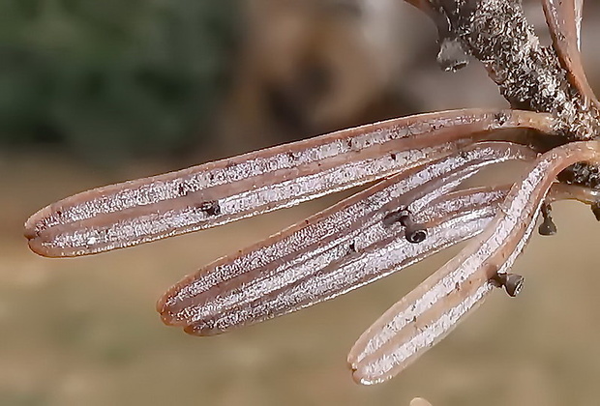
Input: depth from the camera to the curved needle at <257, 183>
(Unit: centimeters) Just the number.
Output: 3
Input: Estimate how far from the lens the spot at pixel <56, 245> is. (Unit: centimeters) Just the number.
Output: 3
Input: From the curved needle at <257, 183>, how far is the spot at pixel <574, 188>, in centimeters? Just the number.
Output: 1
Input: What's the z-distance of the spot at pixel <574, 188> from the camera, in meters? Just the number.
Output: 0.03
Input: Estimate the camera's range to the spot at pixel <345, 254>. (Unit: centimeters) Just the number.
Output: 3
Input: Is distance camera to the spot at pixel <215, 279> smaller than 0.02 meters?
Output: No
